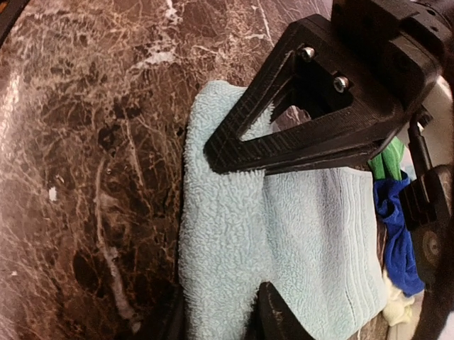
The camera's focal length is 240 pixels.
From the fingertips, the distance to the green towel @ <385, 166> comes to 31.7 centimeters.
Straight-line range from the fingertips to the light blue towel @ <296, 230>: 6.4 centimeters.
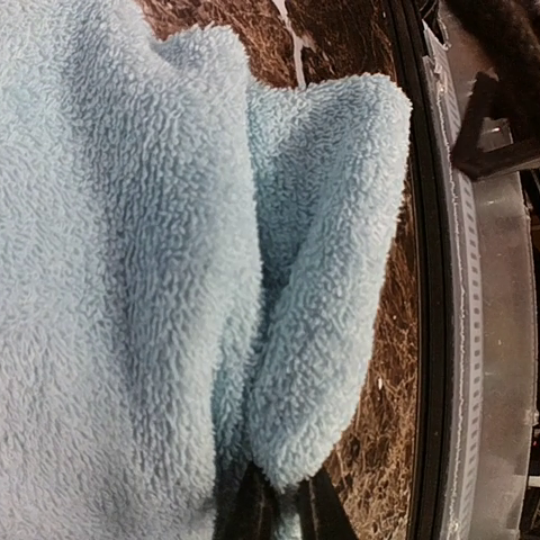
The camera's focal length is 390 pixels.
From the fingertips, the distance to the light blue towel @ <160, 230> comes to 7.0 centimeters.
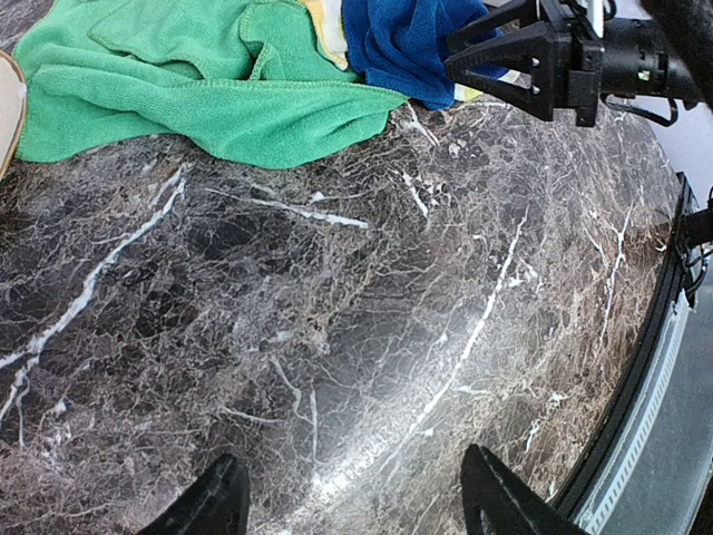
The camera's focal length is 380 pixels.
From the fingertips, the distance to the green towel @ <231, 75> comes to 23.4 centimeters.
